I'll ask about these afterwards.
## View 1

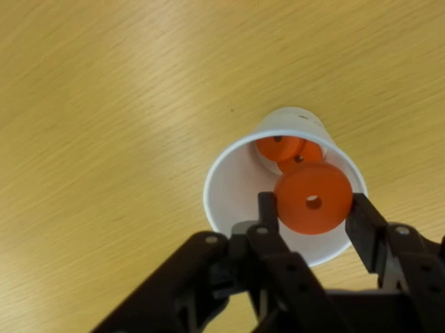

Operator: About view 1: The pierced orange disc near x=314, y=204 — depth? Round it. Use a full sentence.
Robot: The pierced orange disc near x=314, y=204 appears at a camera distance of 6 inches.
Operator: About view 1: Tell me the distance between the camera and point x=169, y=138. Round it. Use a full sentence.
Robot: In camera coordinates, point x=169, y=138 has a depth of 12 inches.
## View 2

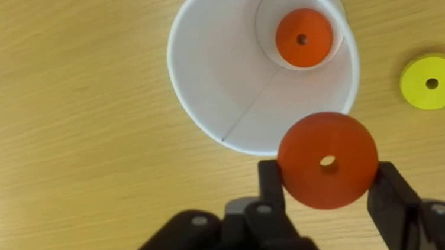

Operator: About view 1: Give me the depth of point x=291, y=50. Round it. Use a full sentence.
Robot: Point x=291, y=50 sits 10 inches from the camera.
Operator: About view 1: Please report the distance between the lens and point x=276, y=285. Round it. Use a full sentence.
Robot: Point x=276, y=285 is at a depth of 3 inches.
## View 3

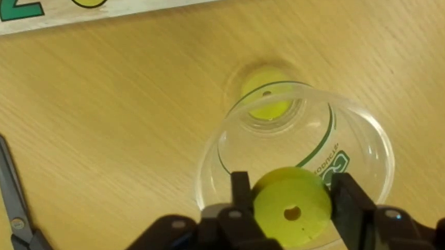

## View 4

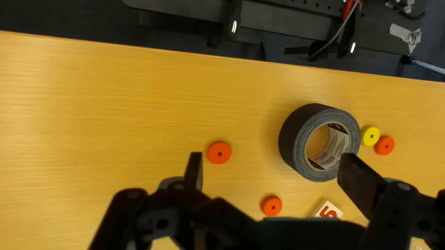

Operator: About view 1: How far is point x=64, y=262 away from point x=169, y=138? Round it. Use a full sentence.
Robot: From point x=64, y=262 to point x=169, y=138 it is 8 inches.
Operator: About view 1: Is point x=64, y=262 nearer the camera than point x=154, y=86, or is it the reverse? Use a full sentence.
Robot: The nearer to the camera, of point x=64, y=262 and point x=154, y=86, is point x=154, y=86.
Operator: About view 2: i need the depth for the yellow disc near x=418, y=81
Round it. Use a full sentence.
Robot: The yellow disc near x=418, y=81 has a depth from the camera of 11 inches.
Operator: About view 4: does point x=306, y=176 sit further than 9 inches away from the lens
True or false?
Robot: true
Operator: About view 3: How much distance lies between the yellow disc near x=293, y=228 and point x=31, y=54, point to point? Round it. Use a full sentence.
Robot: The direct distance between the yellow disc near x=293, y=228 and point x=31, y=54 works out to 8 inches.
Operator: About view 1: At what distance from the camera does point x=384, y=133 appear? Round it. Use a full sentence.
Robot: The distance between the lens and point x=384, y=133 is 10 inches.
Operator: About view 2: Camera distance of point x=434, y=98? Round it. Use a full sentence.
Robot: The photo places point x=434, y=98 at a depth of 11 inches.
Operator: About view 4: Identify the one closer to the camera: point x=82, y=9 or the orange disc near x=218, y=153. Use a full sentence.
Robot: Of point x=82, y=9 and the orange disc near x=218, y=153, nearest the camera position is the orange disc near x=218, y=153.
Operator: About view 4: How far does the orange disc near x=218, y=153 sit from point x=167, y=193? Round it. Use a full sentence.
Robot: The direct distance between point x=167, y=193 and the orange disc near x=218, y=153 works out to 11 inches.
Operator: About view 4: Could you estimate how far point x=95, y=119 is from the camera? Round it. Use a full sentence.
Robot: The distance between the lens and point x=95, y=119 is 13 inches.
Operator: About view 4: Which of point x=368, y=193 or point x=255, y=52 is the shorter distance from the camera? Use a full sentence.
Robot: Weighing point x=368, y=193 against point x=255, y=52 for camera distance, the nearer is point x=368, y=193.
